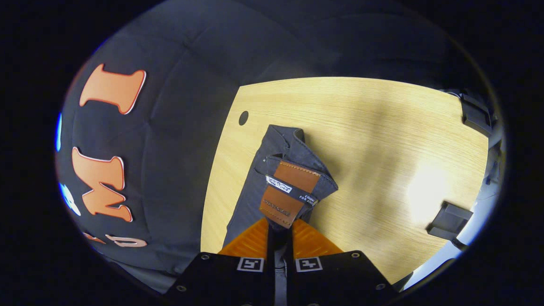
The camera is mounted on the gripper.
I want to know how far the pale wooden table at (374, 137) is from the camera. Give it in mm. 222
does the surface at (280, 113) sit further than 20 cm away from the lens Yes
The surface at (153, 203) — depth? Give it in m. 0.517
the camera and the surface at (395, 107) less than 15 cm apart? No
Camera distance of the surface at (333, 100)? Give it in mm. 296
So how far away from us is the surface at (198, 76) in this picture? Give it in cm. 48.1
